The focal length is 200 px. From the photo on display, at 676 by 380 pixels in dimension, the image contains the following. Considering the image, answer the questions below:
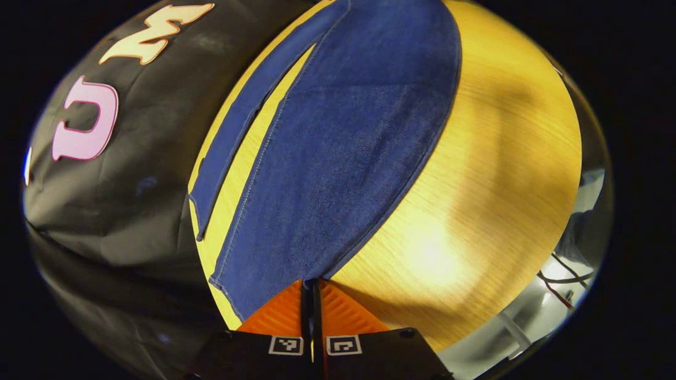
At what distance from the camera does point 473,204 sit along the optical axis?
0.292 feet

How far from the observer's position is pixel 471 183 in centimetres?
9.2

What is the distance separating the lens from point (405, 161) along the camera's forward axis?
0.388 ft

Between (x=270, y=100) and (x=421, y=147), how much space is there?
26.4cm

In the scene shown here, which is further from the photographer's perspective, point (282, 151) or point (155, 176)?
point (155, 176)

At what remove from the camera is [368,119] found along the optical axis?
0.468ft

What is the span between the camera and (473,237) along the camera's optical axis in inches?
3.32

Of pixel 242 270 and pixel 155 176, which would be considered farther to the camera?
pixel 155 176

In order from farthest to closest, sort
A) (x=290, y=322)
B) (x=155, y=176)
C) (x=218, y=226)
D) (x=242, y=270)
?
(x=155, y=176), (x=218, y=226), (x=242, y=270), (x=290, y=322)

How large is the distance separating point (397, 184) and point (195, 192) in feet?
1.638

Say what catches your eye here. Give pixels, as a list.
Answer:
- black cloth wall (130, 162)
- wooden bench (495, 181)

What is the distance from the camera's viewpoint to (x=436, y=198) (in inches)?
4.05

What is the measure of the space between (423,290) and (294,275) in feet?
0.338

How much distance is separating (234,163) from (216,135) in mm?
195

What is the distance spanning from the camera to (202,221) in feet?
1.073

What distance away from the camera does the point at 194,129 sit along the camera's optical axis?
51.5 centimetres

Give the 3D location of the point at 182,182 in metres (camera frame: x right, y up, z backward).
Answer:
(-0.567, 0.042, -0.564)

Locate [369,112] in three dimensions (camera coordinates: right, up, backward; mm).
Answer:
(26, 69, -143)
